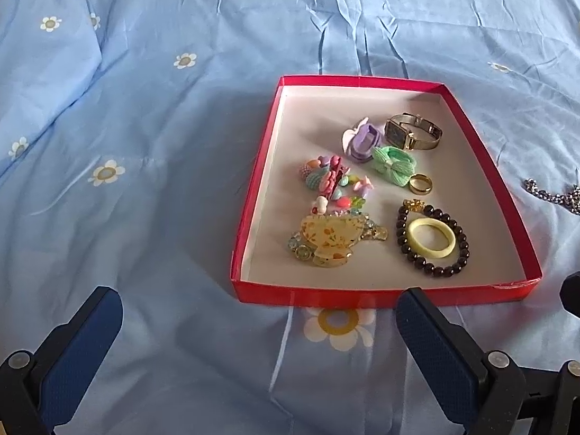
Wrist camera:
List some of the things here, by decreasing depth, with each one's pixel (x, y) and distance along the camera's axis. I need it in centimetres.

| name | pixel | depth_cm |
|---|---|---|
| red shallow box | [308, 116] | 36.2 |
| purple hair clip | [359, 142] | 29.9 |
| green hair bow | [395, 164] | 26.2 |
| dark bead bracelet | [420, 263] | 20.4 |

